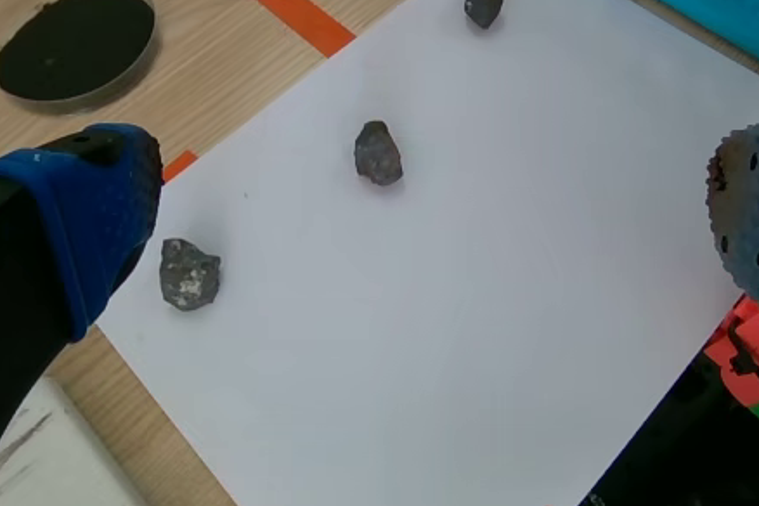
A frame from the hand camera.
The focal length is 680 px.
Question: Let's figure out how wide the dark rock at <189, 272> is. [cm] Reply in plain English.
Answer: Edge to edge, the dark rock at <189, 272> spans 2.3 cm.

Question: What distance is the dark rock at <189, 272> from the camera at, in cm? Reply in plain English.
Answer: The distance between the lens and the dark rock at <189, 272> is 26.9 cm.

